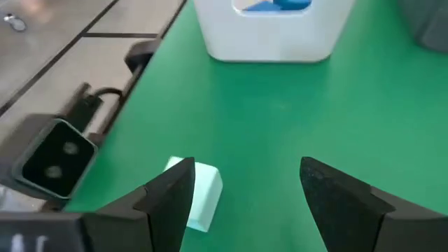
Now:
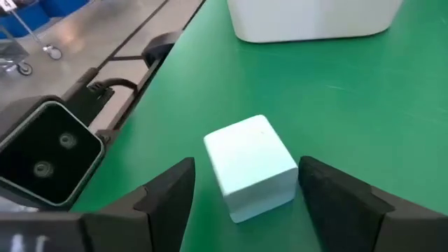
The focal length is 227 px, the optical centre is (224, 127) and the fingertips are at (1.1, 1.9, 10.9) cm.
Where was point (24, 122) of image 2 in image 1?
[37, 138]
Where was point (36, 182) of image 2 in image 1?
[48, 181]
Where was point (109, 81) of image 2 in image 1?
[98, 92]
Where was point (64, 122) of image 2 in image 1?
[66, 134]
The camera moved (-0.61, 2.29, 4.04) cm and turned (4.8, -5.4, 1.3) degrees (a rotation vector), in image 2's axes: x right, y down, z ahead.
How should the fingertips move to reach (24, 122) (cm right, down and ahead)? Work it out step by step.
Same point in image 1: (37, 138)
Lens distortion: small
Without the rotation = (37, 138) rotated by (-4.8, 5.4, -1.3) degrees = (70, 160)
Disparity in x = 70 − 24 = 46 px
Pixels from centre = 70 − 224 = -154 px
Depth = (focal length × move right − pixels from centre × move ahead) ÷ disparity = (227 × (-0.61) − (-154) × 4.04) ÷ 46 = (-138.47 − (-622.16)) ÷ 46 = 483.69 ÷ 46 = 10.5 cm
Right of the camera ≈ -9.4 cm
Down from the camera ≈ -0.2 cm
Offset = (right, down, depth) − fingertips = (-9.4, -0.2, 10.5) − (1.1, 1.9, 10.9) = (-10.5, -2.1, -0.4) cm
Would closing now pinch that exact spot? no
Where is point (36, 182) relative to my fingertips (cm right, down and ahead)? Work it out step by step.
Same point in image 1: (48, 181)
Lens distortion: small
Without the rotation = (48, 181) rotated by (-4.8, 5.4, -1.3) degrees = (78, 201)
Disparity in x = 78 − 36 = 42 px
Pixels from centre = 78 − 224 = -146 px
Depth = (focal length × move right − pixels from centre × move ahead) ÷ disparity = (227 × (-0.61) − (-146) × 4.04) ÷ 42 = (-138.47 − (-589.84)) ÷ 42 = 451.37 ÷ 42 = 10.7 cm
Right of the camera ≈ -9.0 cm
Down from the camera ≈ 2.6 cm
Offset = (right, down, depth) − fingertips = (-9.0, 2.6, 10.7) − (1.1, 1.9, 10.9) = (-10.1, 0.7, -0.2) cm
Would closing now pinch that exact spot? no
